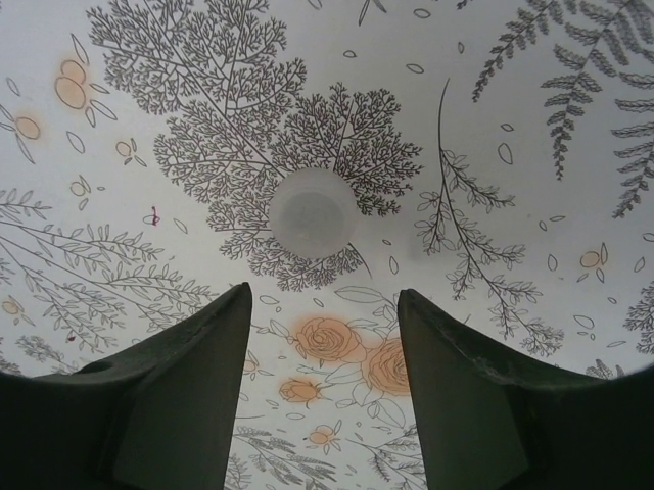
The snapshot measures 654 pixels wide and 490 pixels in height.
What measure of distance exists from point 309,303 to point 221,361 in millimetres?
74

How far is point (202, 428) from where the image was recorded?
9.3cm

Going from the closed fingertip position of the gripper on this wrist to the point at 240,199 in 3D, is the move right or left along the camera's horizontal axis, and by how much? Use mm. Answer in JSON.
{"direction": "left", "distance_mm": 33}

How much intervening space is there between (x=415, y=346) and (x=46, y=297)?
0.174 meters

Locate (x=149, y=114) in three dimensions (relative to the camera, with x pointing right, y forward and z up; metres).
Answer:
(-0.064, 0.142, 0.046)

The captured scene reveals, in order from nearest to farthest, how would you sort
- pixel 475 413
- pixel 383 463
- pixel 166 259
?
pixel 475 413, pixel 166 259, pixel 383 463

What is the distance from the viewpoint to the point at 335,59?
0.424 feet

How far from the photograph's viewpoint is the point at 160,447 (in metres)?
0.071

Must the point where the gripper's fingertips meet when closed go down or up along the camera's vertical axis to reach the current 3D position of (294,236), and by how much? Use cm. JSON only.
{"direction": "up", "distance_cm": 2.2}

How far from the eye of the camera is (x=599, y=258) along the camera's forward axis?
15.8 centimetres

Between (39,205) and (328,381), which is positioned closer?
(39,205)

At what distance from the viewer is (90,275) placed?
0.180m

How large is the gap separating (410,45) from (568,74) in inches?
2.02

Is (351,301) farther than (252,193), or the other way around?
(351,301)

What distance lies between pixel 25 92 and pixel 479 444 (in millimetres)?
177

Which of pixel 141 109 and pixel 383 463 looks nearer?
pixel 141 109

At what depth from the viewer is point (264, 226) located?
0.161 m

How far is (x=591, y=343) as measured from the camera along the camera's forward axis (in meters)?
0.178

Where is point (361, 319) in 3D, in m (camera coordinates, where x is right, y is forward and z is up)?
(0.014, 0.181, -0.034)

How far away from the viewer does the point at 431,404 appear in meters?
0.103

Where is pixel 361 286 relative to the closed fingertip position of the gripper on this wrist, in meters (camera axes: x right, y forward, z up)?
(0.015, 0.023, 0.001)

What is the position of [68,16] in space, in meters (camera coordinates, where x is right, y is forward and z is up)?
(-0.084, 0.129, 0.073)

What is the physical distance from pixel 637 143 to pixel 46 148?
0.213 metres

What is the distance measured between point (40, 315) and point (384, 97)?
0.624 ft

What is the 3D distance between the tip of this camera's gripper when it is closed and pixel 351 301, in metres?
0.030

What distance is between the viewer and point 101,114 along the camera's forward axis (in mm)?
144

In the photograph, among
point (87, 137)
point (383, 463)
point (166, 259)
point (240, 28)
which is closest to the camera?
point (240, 28)
